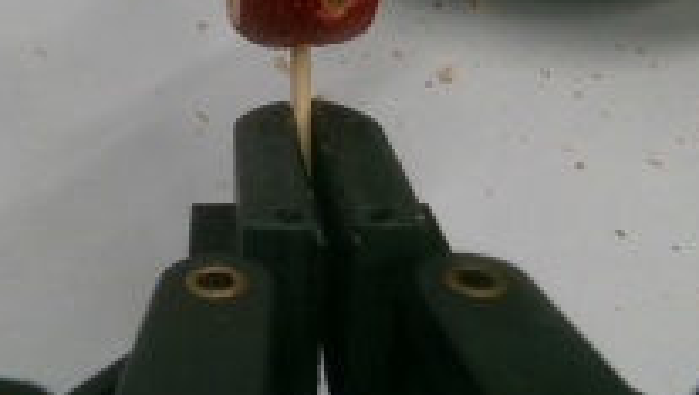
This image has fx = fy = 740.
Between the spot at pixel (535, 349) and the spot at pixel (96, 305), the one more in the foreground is the spot at pixel (535, 349).
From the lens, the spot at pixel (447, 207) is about 0.160 m away.
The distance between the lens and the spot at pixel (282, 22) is 0.088 m.
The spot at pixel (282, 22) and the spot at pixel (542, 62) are 0.115 m apart.
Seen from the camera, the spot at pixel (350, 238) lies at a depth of 0.078 m.
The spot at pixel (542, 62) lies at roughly 0.188 m from the camera.
